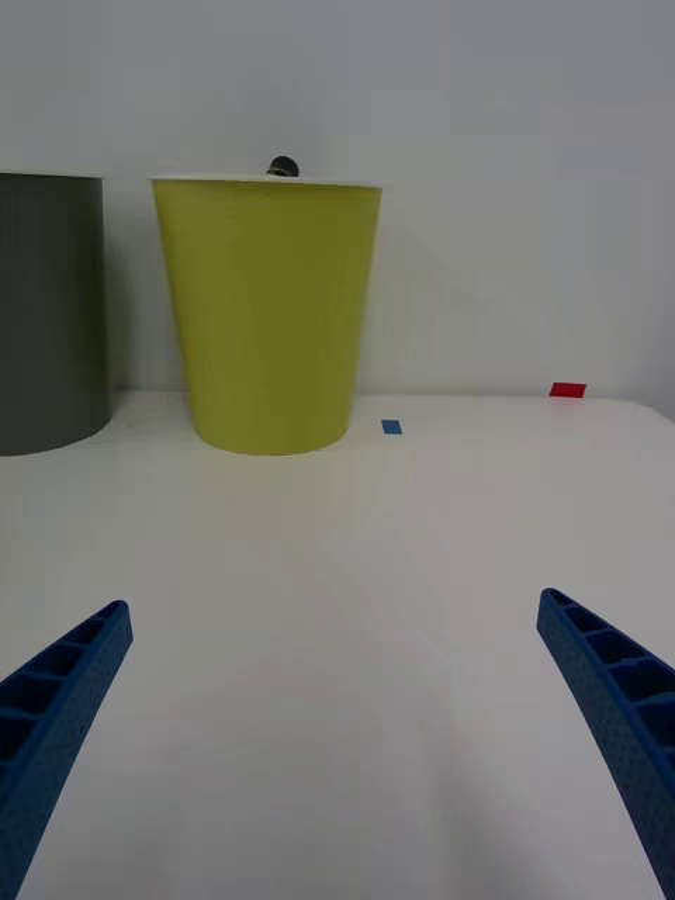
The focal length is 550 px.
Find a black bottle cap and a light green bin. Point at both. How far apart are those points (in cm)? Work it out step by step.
Black bottle cap: pixel (284, 166), depth ≈ 53.7 cm
Light green bin: pixel (266, 317), depth ≈ 44.4 cm
Difference in the image plane ≈ 17.1 cm
Depth difference = 53.7 - 44.4 = 9.3 cm
Straight-line distance = sqrt(difference in the image plane^2 + depth difference^2) = sqrt(17.1^2 + 9.3^2) = 19.5 cm
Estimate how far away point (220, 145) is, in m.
0.55
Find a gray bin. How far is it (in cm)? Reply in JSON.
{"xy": [48, 317], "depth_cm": 45.3}
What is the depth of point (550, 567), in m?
0.37
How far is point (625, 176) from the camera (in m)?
0.58
